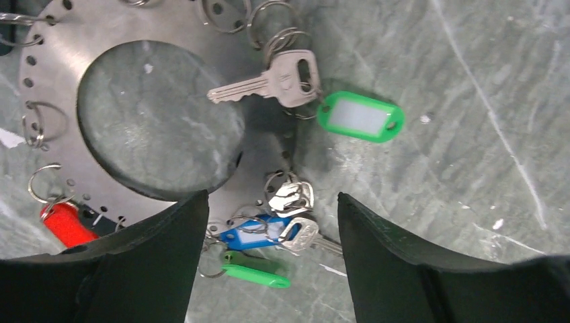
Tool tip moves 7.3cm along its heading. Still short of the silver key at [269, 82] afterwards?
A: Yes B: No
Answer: B
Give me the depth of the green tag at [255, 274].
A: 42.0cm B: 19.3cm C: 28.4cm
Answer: B
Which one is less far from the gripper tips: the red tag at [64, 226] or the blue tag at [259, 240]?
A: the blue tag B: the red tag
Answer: A
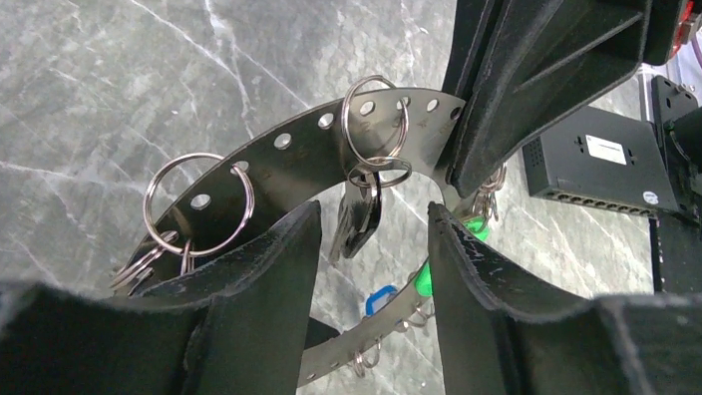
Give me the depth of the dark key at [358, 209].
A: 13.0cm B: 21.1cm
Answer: A
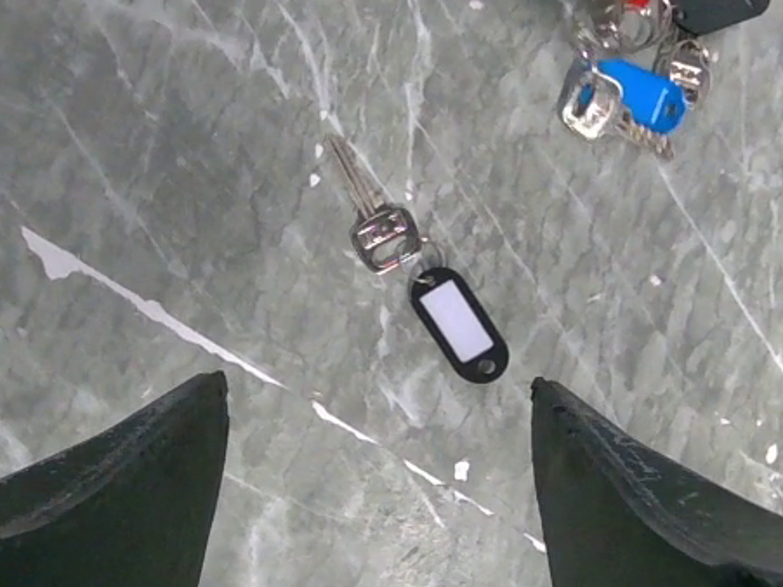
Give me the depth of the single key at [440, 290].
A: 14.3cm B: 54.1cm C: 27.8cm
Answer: C
